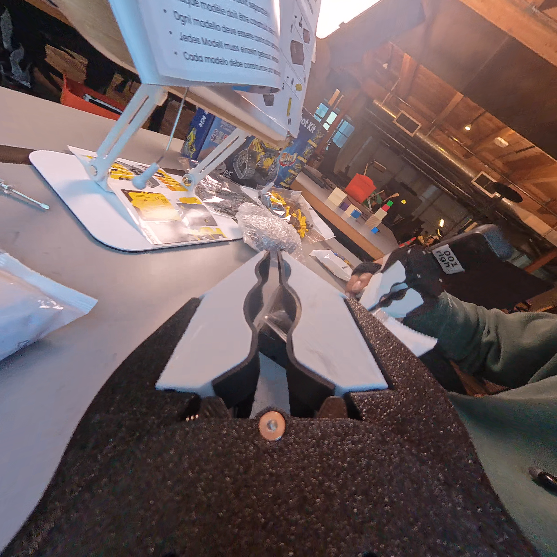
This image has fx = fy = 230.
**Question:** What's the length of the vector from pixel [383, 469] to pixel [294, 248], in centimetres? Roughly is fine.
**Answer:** That's roughly 39 cm.

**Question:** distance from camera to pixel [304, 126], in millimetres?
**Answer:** About 580 mm.

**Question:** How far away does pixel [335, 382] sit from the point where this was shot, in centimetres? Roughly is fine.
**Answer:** Roughly 7 cm.

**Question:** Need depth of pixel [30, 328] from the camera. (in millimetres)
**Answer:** Roughly 128 mm from the viewpoint.

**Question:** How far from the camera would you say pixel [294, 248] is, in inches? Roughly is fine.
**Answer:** Its depth is about 17 in.

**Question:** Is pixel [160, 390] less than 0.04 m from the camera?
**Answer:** No.

